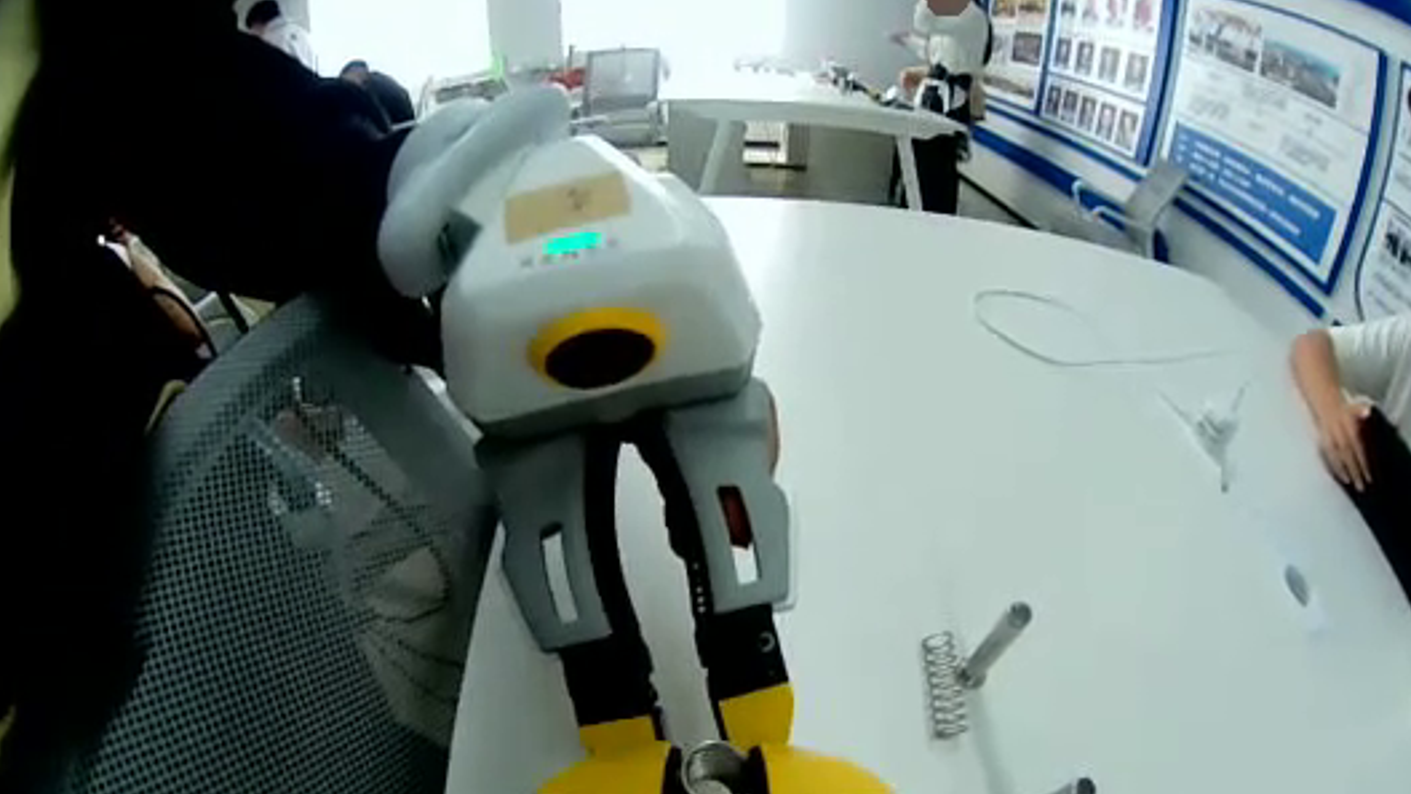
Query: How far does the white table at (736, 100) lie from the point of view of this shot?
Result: 1.741 m
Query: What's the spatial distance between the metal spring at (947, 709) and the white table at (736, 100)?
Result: 2.139 m
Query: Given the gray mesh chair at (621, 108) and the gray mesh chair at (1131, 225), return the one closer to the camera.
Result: the gray mesh chair at (1131, 225)
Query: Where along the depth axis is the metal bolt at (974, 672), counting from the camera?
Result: 0.235 m
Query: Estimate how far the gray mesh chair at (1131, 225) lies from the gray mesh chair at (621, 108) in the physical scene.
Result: 2.761 m
